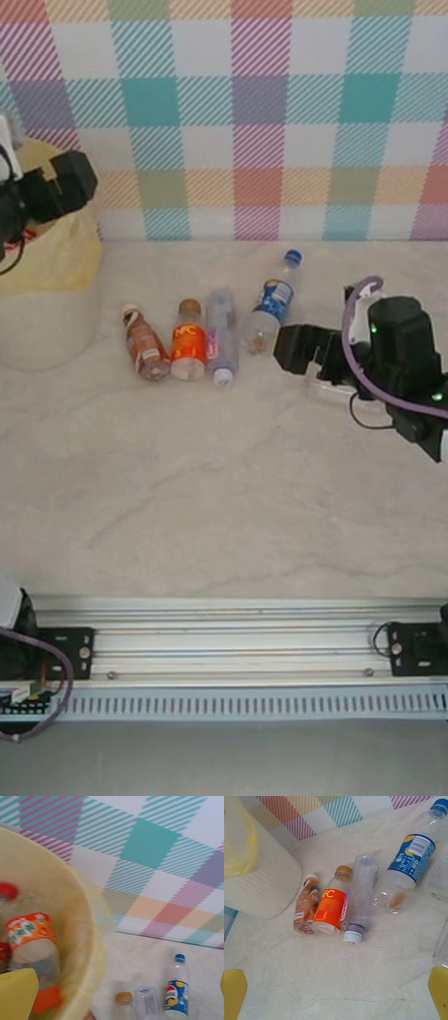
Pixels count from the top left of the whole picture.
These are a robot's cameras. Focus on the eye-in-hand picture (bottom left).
Question: side-to-side offset of the red-capped bottle at (x=5, y=890) from fingertips
[centimetres]
Answer: 17.8cm left

Question: How far should the end effector advance along its axis to be level with the red-capped bottle at (x=5, y=890)? [centimetres]
Answer: 18.1cm

Question: How much more forward travel do the fingers need to be level with the orange-label bottle at (x=30, y=931)? [centimetres]
Answer: 11.6cm

Question: Is the orange-label bottle at (x=30, y=931) right of the gripper or left of it?
Answer: Left

